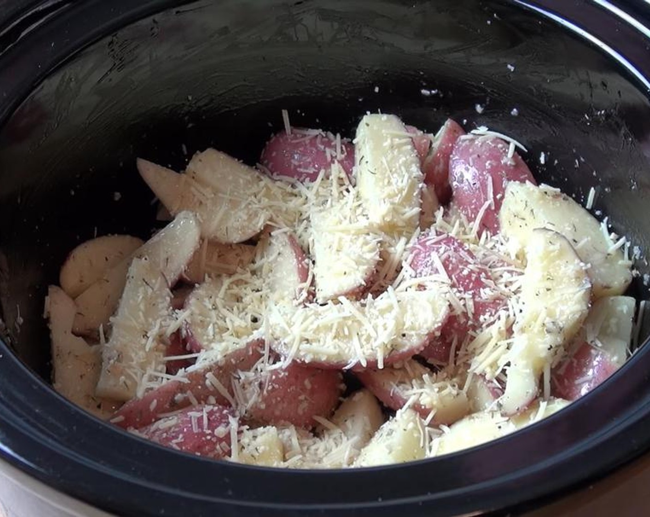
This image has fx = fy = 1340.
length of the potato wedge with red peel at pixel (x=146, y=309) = 6.8 cm
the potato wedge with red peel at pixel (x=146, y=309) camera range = 45.8 cm
